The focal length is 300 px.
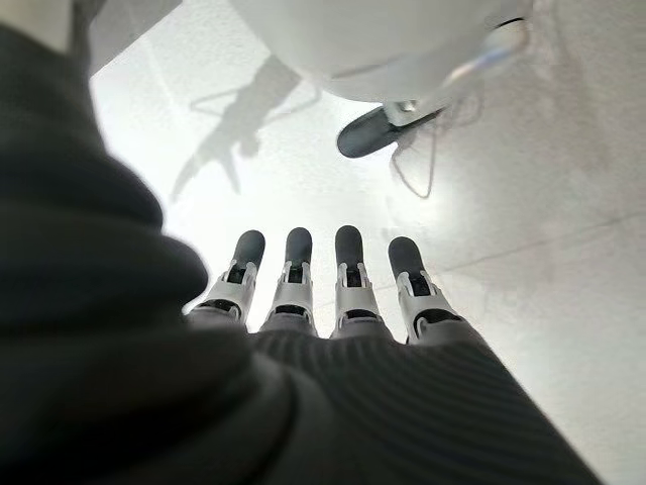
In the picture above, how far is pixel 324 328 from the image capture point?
23.77 inches

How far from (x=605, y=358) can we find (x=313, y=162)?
60.2 cm

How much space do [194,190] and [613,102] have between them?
0.732 meters

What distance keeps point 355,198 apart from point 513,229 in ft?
0.873

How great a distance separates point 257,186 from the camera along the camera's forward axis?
0.597 m

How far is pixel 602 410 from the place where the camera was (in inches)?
20.05

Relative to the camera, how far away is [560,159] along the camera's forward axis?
0.482 m

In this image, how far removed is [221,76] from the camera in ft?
1.911

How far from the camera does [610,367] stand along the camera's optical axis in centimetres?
50.0

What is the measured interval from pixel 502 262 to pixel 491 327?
0.387ft

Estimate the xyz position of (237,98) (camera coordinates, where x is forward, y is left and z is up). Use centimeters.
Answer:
(58.1, 11.6, 28.2)

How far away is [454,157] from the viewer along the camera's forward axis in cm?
51.4

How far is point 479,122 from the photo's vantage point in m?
0.499

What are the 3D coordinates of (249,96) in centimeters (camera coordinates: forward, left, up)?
(57.6, 9.1, 28.4)

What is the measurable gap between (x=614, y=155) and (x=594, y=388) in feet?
1.277

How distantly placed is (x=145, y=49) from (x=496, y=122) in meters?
0.671

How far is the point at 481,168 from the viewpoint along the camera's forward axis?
508mm

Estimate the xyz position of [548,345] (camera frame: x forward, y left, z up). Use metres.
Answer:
(0.517, -0.430, -0.171)
